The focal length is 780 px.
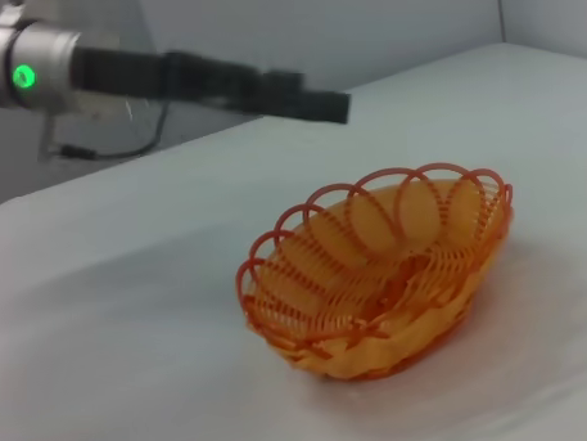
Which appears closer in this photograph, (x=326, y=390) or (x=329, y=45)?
(x=326, y=390)

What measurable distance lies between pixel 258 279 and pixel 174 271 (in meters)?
0.159

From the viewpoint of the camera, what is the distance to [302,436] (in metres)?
0.354

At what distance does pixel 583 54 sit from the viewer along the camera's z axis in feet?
2.504

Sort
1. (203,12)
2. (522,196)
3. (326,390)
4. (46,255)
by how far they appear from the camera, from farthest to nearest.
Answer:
(203,12), (46,255), (522,196), (326,390)

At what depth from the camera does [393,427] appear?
0.343 meters

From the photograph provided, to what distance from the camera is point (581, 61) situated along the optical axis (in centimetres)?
76.1

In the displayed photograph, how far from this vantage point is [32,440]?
1.334ft

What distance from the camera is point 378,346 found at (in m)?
0.341

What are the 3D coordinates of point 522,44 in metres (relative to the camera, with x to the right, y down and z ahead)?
(0.256, -0.197, 0.861)

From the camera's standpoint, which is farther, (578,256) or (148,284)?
(148,284)

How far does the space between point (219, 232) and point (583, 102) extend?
0.328 m

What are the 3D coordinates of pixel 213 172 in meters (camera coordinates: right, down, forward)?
(-0.074, -0.044, 0.725)

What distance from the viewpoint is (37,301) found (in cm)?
55.9

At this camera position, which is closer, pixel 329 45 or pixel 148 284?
pixel 148 284

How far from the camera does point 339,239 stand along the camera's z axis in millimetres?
463

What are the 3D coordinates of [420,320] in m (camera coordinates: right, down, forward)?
(0.057, 0.045, 0.344)

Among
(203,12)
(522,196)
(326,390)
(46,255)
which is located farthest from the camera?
(203,12)

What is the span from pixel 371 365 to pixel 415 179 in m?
0.149

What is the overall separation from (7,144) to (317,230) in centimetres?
57.8

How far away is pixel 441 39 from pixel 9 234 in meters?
0.503

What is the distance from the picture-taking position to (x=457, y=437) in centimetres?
32.7

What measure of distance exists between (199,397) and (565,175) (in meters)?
0.295
